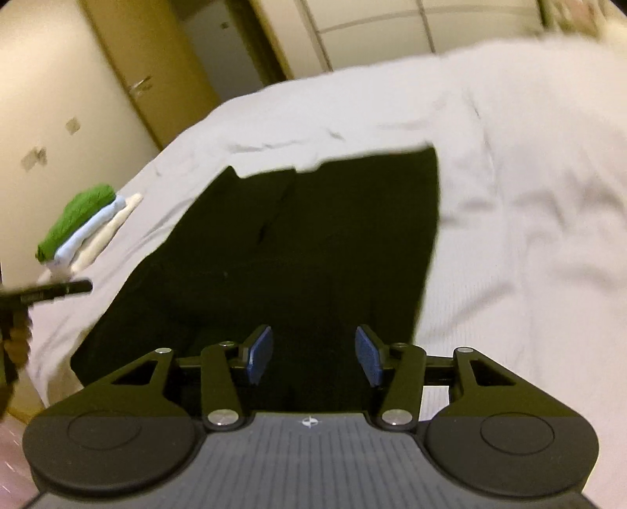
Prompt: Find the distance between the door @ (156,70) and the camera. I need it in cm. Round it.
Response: Depth: 155 centimetres.

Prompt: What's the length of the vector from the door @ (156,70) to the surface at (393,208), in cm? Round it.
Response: Looks like 219 centimetres.

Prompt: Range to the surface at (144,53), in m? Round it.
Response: 1.41 metres, roughly.

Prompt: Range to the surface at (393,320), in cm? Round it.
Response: Close to 22 centimetres.

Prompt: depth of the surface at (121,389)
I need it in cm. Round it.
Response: Depth: 6 centimetres.

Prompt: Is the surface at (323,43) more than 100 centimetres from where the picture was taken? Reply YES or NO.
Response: YES

